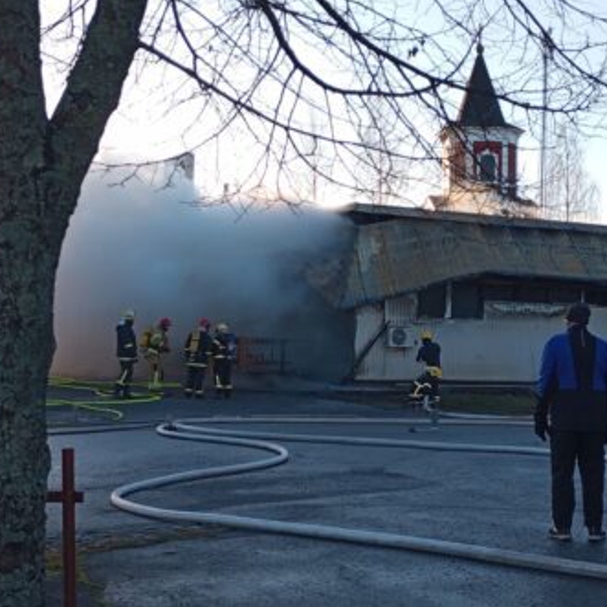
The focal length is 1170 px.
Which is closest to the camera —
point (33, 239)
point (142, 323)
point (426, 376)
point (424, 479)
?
point (33, 239)

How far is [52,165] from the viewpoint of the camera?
374 centimetres

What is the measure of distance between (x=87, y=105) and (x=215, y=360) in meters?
21.0

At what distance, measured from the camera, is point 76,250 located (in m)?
31.2

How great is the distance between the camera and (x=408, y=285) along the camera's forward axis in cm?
2853

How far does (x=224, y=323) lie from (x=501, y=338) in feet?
24.1

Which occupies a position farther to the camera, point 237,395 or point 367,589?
point 237,395

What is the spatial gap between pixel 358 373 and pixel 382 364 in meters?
0.66

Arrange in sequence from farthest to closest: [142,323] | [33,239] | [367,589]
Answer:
[142,323] → [367,589] → [33,239]

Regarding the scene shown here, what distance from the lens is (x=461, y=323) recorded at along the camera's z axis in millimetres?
29955

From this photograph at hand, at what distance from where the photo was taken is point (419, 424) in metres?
19.1

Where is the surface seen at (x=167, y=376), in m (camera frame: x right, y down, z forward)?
(-3.68, 1.99, 31.79)

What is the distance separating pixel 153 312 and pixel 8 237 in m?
27.5

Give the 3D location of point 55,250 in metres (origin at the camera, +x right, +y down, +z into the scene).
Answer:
(-0.79, -0.17, 3.76)

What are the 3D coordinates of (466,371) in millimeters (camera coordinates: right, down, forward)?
(4214, 1750, 30196)

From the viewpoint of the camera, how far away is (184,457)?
1270 centimetres

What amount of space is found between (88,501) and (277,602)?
3.92 meters

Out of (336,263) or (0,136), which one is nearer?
(0,136)

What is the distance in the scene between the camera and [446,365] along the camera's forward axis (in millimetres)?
29996

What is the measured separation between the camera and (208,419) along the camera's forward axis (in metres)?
18.9

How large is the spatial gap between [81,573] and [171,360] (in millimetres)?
25199

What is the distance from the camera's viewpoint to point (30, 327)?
12.0ft

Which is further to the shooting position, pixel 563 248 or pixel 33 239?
pixel 563 248
